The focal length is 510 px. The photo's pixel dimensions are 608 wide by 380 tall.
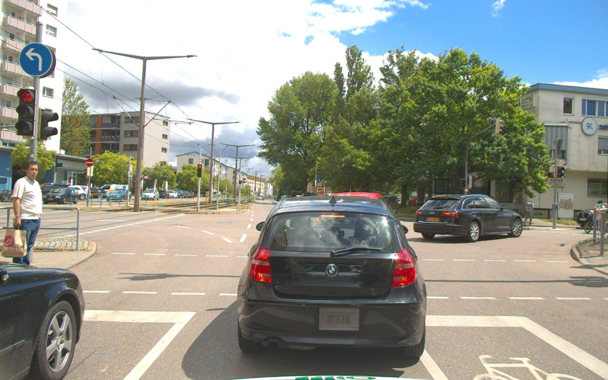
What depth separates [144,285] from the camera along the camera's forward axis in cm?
786

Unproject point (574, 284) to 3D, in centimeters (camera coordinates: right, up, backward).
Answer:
(444, -156, -854)

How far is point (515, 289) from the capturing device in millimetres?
7992

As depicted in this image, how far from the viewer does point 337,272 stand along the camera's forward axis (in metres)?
4.06

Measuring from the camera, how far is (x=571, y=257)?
1218 centimetres

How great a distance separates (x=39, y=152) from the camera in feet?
161

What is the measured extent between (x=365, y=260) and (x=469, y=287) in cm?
461

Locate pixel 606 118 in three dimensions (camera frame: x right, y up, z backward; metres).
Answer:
(25.37, 5.52, -43.55)

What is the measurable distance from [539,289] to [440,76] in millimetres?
33655

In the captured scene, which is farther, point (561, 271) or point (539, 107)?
point (539, 107)

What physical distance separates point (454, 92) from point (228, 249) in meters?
28.9

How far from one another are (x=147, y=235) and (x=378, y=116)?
34.2m

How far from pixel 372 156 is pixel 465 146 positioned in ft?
37.8

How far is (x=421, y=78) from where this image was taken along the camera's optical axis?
46073 millimetres

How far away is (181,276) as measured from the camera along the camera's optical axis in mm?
8771

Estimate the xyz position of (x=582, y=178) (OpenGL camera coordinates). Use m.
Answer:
(23.64, 0.69, -44.24)

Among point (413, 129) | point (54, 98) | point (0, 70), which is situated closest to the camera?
point (413, 129)

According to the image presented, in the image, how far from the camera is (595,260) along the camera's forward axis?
11.3 metres

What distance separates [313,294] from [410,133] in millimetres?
34991

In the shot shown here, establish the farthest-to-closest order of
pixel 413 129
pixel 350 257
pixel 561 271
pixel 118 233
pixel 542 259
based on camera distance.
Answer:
pixel 413 129 → pixel 118 233 → pixel 542 259 → pixel 561 271 → pixel 350 257

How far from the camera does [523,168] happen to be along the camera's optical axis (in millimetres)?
34912

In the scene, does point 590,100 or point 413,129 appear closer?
point 413,129

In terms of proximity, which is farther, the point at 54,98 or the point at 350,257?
the point at 54,98
